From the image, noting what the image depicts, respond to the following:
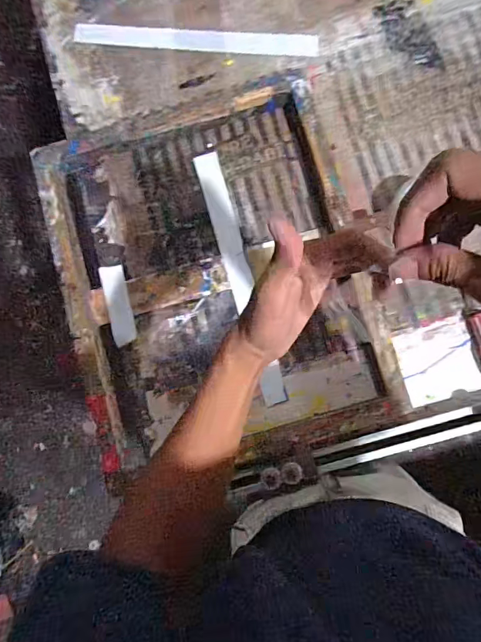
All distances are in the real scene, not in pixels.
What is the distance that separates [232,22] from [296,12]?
10.9 cm

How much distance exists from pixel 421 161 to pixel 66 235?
1.904 feet

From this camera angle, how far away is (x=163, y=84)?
72.4cm

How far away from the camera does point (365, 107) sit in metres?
0.702

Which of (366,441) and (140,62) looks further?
(140,62)

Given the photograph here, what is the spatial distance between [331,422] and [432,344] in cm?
20.2

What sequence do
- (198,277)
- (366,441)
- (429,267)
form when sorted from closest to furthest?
(429,267) → (366,441) → (198,277)

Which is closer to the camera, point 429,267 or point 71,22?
point 429,267

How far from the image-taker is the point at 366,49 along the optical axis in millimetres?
714

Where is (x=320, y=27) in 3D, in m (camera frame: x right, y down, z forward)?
(0.135, -0.495, 0.724)

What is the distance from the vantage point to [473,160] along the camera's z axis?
196 millimetres

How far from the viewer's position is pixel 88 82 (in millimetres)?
734

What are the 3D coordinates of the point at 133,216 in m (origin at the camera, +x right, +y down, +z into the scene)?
(-0.179, -0.174, 0.711)

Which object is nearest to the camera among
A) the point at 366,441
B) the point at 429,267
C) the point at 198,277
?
the point at 429,267

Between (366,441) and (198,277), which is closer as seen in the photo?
(366,441)

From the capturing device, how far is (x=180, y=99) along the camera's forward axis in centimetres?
72.2

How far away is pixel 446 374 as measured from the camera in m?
0.649

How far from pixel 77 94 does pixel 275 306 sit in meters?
0.632

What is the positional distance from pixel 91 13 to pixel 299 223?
0.525 meters

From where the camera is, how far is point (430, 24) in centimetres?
71.1

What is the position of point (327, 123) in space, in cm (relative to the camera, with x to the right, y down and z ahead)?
(14.2, -32.2, 69.8)

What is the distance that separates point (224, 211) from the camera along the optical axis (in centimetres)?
70.0

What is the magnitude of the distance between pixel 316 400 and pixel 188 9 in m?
0.704
